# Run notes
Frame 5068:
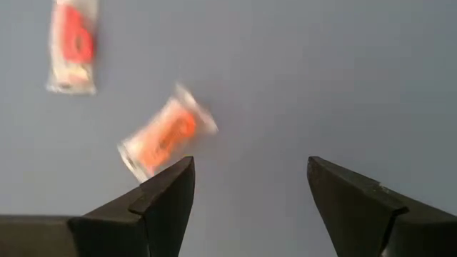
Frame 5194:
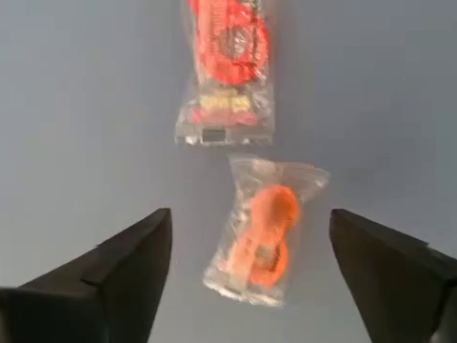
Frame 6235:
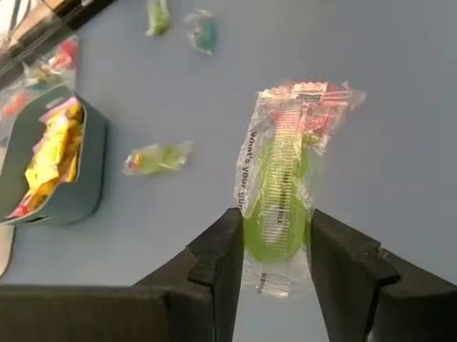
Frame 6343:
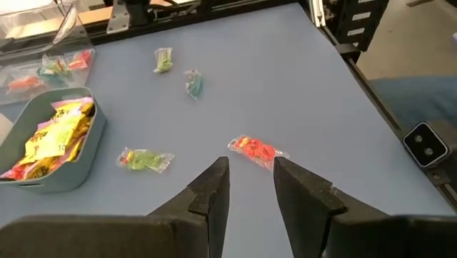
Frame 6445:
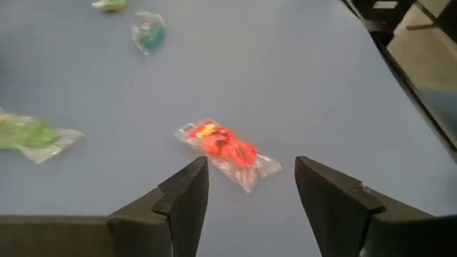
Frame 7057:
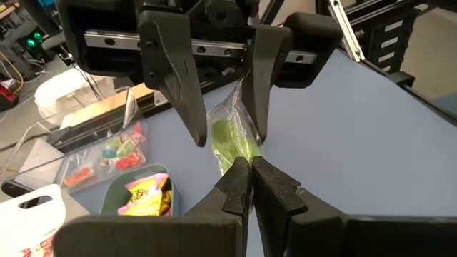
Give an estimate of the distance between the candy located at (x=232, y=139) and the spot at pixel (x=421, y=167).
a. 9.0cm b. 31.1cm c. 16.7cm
b
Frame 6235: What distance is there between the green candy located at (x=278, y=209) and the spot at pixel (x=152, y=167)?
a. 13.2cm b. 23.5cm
b
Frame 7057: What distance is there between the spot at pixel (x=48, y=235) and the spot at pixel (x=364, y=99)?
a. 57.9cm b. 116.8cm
a
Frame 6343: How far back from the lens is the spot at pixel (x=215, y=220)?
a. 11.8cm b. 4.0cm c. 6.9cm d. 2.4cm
c
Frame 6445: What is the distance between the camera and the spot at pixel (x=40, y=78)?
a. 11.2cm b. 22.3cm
b
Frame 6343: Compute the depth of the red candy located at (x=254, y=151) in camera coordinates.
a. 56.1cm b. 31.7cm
b
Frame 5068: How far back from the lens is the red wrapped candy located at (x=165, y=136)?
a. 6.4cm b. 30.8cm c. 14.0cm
c
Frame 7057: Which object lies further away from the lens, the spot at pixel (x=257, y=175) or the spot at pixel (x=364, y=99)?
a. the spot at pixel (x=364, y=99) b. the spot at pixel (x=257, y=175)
a
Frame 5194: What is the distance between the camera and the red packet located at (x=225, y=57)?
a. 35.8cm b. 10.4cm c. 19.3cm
b
